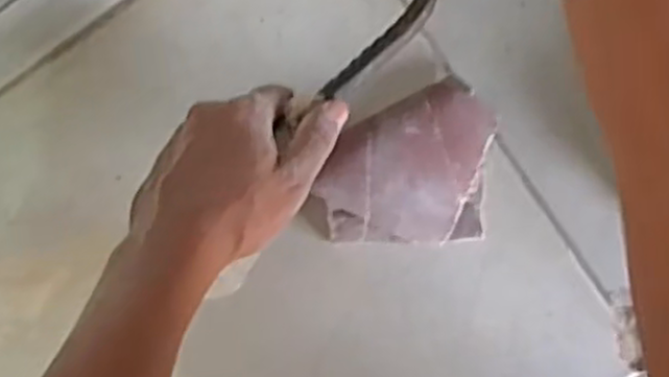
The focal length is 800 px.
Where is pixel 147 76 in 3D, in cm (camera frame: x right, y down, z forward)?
(-12.9, -7.6, 55.1)

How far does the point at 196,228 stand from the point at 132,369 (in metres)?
0.078

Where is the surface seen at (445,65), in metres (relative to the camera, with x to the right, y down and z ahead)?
(0.072, -0.080, 0.534)

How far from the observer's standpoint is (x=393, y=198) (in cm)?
51.1

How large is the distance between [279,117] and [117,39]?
165mm

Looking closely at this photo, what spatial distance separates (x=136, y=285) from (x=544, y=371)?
10.85 inches

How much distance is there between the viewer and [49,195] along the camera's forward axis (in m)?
0.548

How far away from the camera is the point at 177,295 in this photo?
15.47 inches

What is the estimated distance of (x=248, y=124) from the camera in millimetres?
428

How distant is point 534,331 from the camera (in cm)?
51.8

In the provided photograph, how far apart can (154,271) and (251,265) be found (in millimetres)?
140

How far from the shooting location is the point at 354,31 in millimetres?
538

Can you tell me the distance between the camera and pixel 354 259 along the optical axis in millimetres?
528

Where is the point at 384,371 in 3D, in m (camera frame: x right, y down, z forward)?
(0.033, 0.121, 0.525)

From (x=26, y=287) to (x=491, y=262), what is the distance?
0.299m

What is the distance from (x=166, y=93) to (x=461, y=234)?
222 millimetres

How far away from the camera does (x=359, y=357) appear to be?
528 millimetres

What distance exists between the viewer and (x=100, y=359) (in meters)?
0.363
